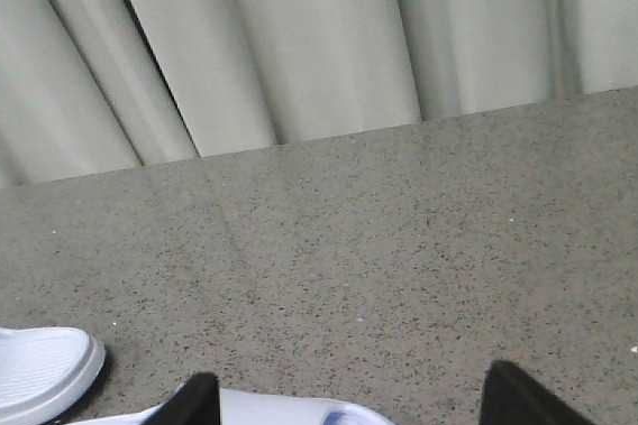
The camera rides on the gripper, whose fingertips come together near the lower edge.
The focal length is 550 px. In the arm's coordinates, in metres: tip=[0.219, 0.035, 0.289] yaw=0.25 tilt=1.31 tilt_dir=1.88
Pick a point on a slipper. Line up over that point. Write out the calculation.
Slipper: at (42, 369)
Where the gripper would land: below the picture
Gap right in the picture: about -0.247 m
Gap up in the picture: about 0.188 m
Picture right, in the arm's axes = (cos(yaw), sin(yaw)) = (cos(0.25), sin(0.25)) = (0.969, 0.247)
Picture up, in the arm's axes = (-sin(yaw), cos(yaw)) = (-0.247, 0.969)
Move = gap right * picture right + gap up * picture up = -0.247 * (0.969, 0.247) + 0.188 * (-0.247, 0.969) = (-0.286, 0.121) m
Target = tip + move = (0.219, 0.035) + (-0.286, 0.121) = (-0.067, 0.156) m
Distance to move = sqrt((-0.286)^2 + 0.121^2) = 0.311 m
Lined up before the move (within 0.02 m)? 0.311 >= 0.02, so no
